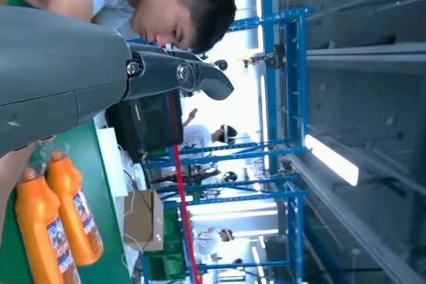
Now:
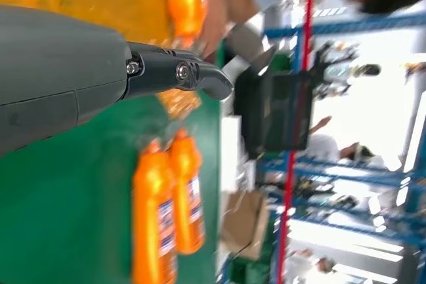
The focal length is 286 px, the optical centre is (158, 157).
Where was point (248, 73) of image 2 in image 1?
hidden
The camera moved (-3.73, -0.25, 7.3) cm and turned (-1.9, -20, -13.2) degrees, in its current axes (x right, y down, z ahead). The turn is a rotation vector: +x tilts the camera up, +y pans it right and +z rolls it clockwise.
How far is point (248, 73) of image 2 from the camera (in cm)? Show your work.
Match in image 1: hidden, so can't triangulate
Depth ≈ 99.7 cm
